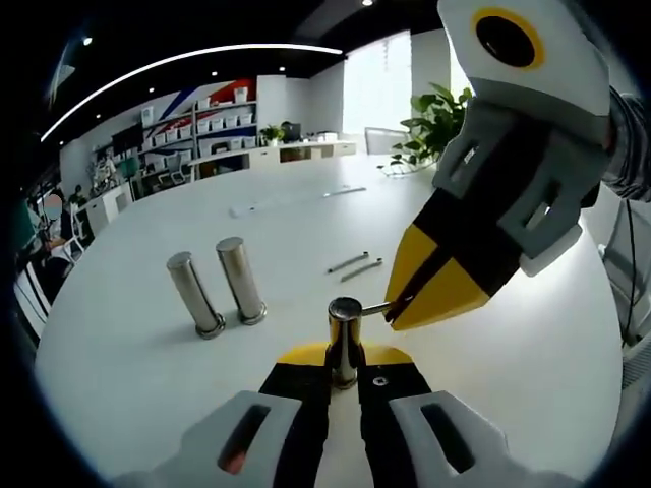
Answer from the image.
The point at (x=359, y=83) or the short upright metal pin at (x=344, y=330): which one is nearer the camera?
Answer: the short upright metal pin at (x=344, y=330)
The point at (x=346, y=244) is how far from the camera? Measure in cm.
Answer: 25.5 centimeters
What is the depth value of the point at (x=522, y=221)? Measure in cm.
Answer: 6.1 centimeters
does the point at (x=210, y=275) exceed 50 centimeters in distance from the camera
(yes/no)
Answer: no
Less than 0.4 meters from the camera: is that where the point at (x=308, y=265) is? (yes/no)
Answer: yes
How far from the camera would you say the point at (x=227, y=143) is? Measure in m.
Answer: 3.931 meters
